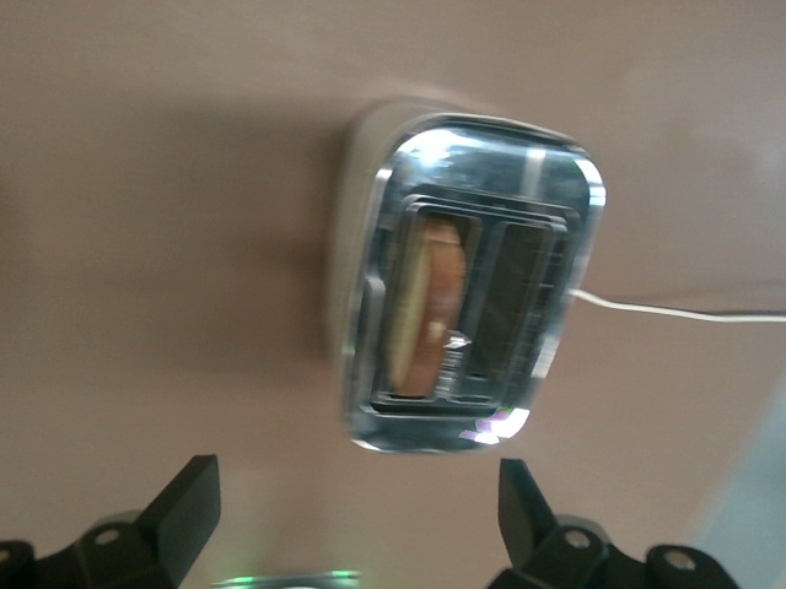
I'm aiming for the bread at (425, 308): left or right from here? Right.
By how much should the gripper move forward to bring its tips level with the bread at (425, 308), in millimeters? 116 mm.
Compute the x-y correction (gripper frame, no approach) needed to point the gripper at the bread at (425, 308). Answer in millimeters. Right: 29 mm and up: 40 mm.
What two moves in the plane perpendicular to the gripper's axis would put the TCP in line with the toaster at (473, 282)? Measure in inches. Right: 2.5 in and up: 2.0 in.
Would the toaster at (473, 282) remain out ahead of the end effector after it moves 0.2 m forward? No.
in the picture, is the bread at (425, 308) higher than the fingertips Yes.
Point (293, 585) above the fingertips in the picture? No.
